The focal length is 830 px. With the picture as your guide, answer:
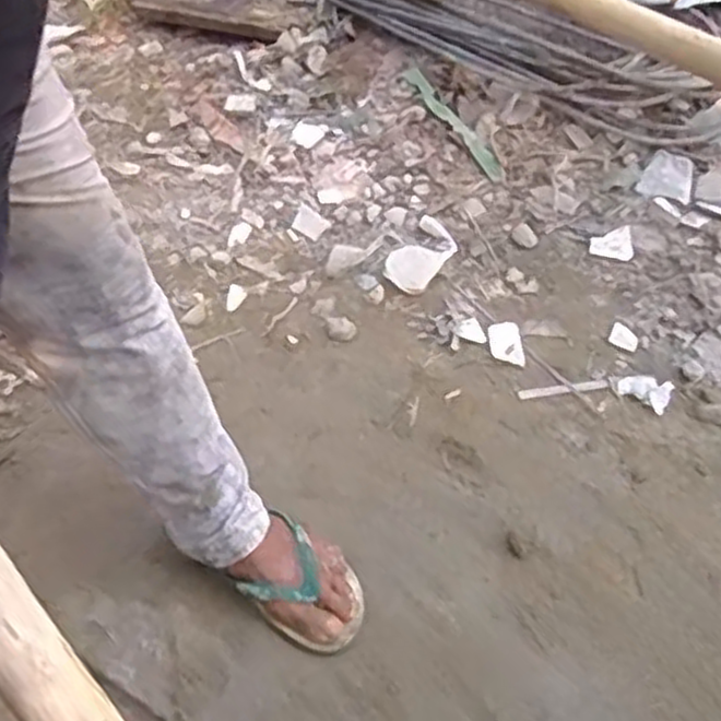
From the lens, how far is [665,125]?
4.559ft

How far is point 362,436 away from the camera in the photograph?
1102 mm

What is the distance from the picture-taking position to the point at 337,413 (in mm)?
1126

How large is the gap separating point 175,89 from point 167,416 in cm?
95.8

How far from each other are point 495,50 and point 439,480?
2.799 ft

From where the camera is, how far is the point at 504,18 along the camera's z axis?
5.145 ft

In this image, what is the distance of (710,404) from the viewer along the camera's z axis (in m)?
1.109

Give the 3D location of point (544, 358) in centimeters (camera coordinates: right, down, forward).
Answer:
(26.2, -0.4, 116.0)

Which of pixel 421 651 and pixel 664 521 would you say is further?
pixel 664 521

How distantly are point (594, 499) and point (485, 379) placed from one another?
0.217 meters

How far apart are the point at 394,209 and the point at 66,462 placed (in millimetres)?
621

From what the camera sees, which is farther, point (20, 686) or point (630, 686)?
point (630, 686)

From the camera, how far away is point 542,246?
1.271 metres

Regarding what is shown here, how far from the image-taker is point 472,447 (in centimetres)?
109.1

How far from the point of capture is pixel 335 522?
3.352ft

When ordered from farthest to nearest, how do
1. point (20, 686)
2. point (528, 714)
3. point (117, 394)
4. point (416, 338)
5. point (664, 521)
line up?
point (416, 338), point (664, 521), point (528, 714), point (117, 394), point (20, 686)

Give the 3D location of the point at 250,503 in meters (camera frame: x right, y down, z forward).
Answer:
(-0.121, 0.158, 0.946)

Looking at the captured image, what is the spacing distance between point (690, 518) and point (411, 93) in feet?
2.882

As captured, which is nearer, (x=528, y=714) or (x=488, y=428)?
(x=528, y=714)

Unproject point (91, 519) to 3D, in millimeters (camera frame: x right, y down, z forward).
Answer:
(-334, 196, 1065)

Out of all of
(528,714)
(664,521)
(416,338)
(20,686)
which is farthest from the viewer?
(416,338)

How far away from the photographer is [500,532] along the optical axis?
1.017m

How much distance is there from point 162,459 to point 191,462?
0.031 m
